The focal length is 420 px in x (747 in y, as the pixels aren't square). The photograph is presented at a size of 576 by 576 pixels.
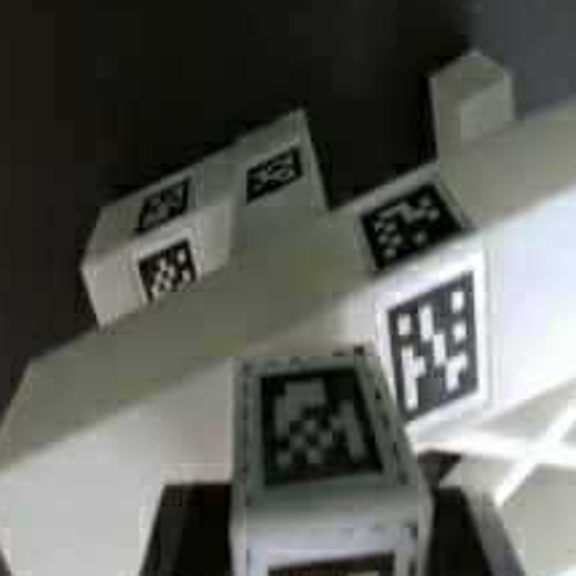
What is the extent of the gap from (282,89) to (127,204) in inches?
2.81

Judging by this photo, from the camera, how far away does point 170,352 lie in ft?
0.343

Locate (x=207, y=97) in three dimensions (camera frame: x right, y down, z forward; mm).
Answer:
(-34, -45, 179)

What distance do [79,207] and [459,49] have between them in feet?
0.554

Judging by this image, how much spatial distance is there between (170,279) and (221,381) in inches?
2.91

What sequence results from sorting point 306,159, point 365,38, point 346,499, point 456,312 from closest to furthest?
point 346,499 → point 456,312 → point 306,159 → point 365,38

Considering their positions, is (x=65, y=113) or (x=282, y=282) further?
(x=65, y=113)

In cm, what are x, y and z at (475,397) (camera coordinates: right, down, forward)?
(4.5, 1.5, 10.1)

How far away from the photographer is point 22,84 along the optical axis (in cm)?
17.2

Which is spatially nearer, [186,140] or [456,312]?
[456,312]

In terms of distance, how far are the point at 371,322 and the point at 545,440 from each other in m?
0.063

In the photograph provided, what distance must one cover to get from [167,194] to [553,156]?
0.446 ft

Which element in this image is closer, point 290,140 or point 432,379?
point 432,379

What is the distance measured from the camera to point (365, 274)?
0.097m

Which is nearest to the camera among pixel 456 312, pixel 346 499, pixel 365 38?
pixel 346 499

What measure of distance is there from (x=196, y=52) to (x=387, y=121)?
8.3 centimetres

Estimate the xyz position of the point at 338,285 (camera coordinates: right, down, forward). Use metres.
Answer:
(0.012, 0.000, 0.098)

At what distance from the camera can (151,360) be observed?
0.344 ft

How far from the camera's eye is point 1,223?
0.613 feet

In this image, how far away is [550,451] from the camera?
0.398ft

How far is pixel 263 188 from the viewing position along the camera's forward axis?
0.488ft

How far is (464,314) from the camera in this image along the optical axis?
9.5cm

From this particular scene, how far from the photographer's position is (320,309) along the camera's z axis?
3.76 inches
